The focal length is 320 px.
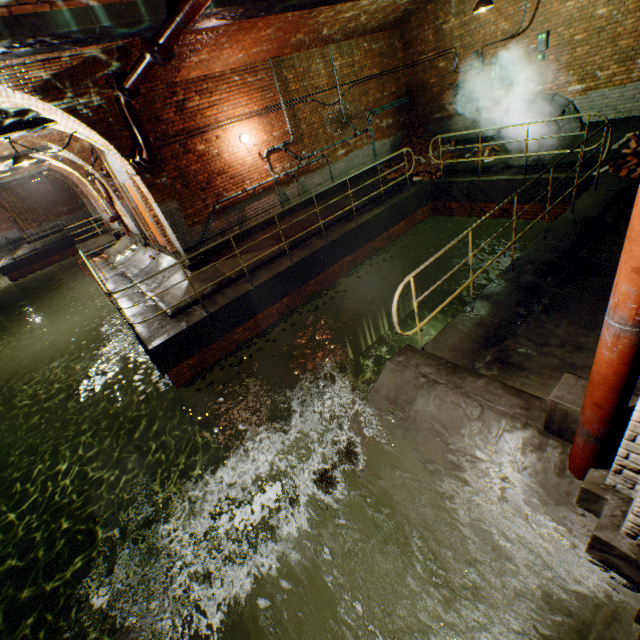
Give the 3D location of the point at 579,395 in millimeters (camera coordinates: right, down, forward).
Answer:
(2072, 603, 2555)

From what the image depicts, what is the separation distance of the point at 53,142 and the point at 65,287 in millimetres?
20353

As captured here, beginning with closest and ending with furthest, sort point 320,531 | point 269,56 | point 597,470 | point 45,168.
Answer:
point 597,470
point 320,531
point 269,56
point 45,168

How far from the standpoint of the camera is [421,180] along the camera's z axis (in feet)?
37.0

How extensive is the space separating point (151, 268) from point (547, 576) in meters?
12.0

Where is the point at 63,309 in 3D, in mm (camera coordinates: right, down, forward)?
(-20565, -842, 25656)

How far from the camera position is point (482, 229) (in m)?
10.4

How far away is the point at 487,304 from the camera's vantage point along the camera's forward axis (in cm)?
488

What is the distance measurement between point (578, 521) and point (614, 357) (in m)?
1.48

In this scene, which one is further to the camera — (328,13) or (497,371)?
(328,13)

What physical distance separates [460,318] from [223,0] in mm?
4939

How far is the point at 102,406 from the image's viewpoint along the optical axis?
1471cm

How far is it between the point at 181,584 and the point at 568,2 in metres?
13.7

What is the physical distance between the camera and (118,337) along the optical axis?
19.2 meters

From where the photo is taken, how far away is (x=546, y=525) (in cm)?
253

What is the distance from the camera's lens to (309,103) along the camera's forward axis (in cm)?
982

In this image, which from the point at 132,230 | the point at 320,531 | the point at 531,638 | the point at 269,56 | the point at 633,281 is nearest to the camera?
the point at 633,281

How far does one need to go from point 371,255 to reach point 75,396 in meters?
16.3

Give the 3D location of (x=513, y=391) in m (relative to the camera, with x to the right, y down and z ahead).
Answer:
(1.96, 0.73, 3.25)

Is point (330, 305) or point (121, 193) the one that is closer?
point (330, 305)

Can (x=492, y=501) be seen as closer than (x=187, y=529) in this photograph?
Yes

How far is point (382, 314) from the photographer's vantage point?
11406mm

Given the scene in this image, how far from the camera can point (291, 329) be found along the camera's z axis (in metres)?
8.99
